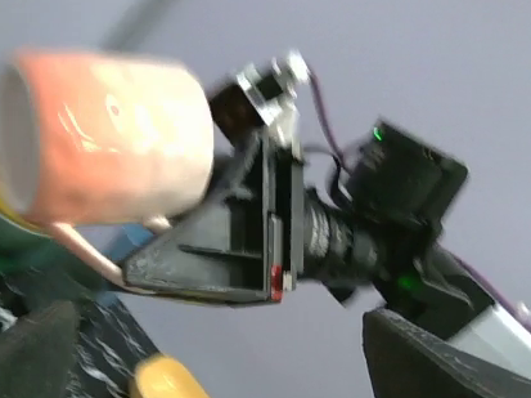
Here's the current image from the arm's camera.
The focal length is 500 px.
Q: how far to the peach mug from the fingertips
A: Approx. 9.5 cm
